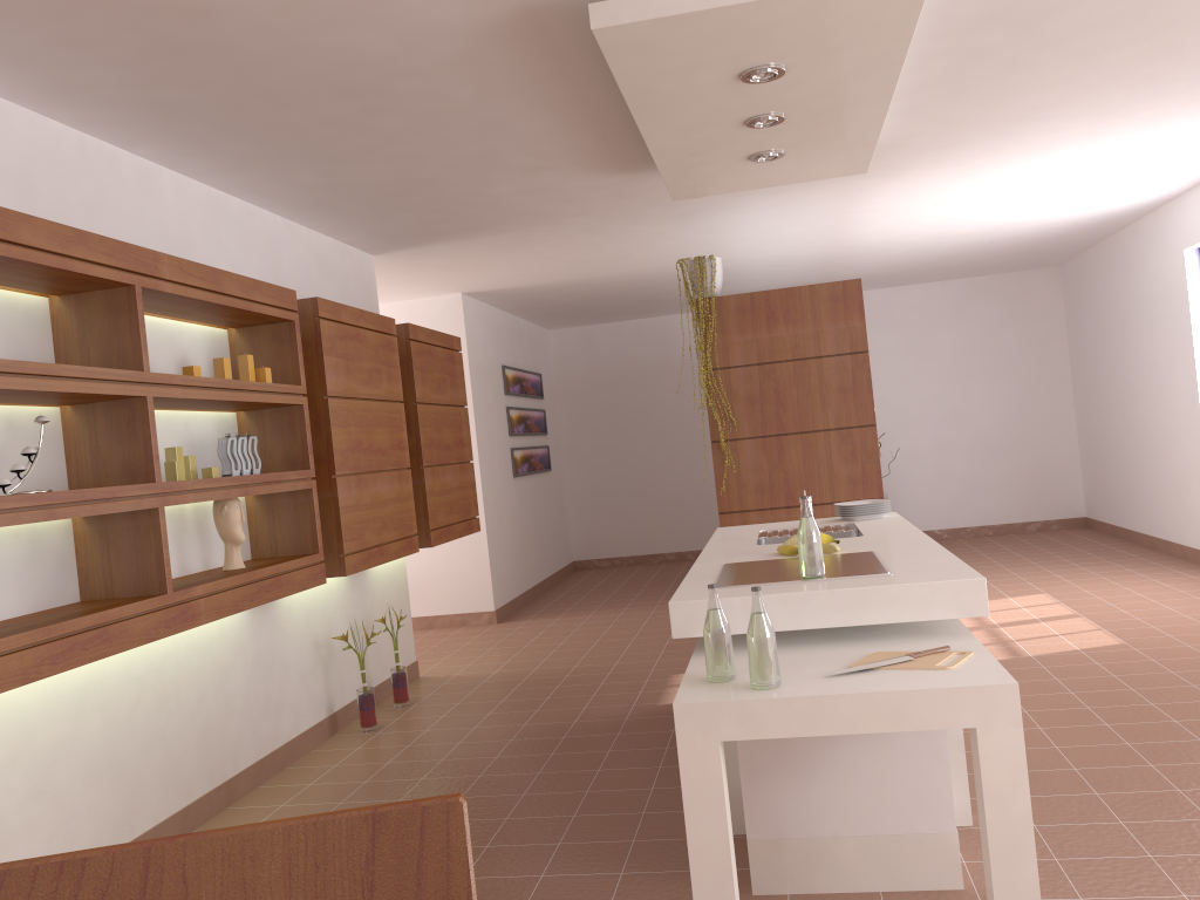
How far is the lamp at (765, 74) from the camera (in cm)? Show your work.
Endpoints: (740, 78), (785, 69)
Real size ≈ 14.6 cm
Size in pixels = sqrt((785 - 740)^2 + (78 - 69)^2) = 46 px
Focal length ≈ 1040 px
Depth = focal length * real size / size in pixels = 1040 * 14.6 / 46 = 330.1 cm
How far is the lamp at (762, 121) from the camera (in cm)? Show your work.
Endpoints: (744, 124), (784, 117)
Real size ≈ 14.8 cm
Size in pixels = sqrt((784 - 744)^2 + (124 - 117)^2) = 41 px
Depth = focal length * real size / size in pixels = 1040 * 14.8 / 41 = 375.4 cm
